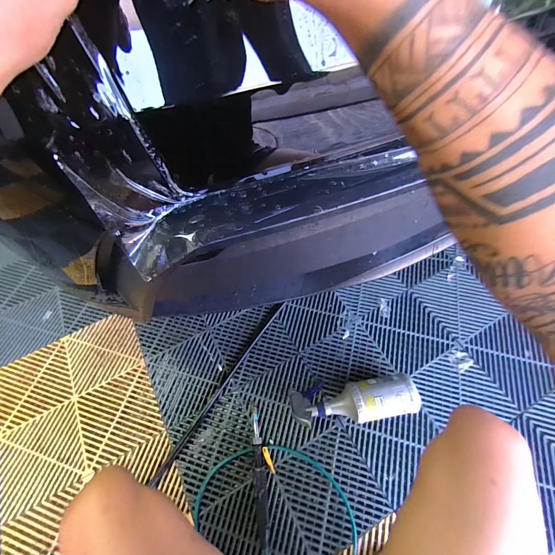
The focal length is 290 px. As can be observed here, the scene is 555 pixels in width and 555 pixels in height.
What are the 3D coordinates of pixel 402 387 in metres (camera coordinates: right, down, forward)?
(0.286, 0.253, 0.667)

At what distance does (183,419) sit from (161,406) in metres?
0.071

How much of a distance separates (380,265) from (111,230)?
0.413m

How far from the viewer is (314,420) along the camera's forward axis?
722 mm

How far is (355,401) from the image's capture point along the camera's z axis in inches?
25.91

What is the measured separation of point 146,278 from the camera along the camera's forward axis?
0.303 m

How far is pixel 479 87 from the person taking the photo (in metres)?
0.109

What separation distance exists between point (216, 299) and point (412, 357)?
0.566 m

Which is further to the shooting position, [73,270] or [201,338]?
[201,338]

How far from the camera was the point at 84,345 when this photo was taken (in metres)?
0.848

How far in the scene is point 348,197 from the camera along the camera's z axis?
301 millimetres

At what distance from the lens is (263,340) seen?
83.3 centimetres

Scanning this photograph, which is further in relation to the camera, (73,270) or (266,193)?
(73,270)

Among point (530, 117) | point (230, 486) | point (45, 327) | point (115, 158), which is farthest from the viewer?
point (45, 327)

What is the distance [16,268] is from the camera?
0.954 meters

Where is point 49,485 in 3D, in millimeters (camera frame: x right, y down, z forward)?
(-533, 485, 666)

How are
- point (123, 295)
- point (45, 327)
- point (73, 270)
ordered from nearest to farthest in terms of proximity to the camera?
point (123, 295) → point (73, 270) → point (45, 327)

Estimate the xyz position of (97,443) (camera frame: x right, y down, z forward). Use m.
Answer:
(-0.452, 0.415, 0.713)

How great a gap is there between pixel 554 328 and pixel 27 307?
121.8 cm

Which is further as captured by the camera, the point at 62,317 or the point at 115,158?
the point at 62,317

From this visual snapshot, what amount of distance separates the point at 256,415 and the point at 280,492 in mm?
166

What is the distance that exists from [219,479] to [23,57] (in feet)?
2.588

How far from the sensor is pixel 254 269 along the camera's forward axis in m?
0.558
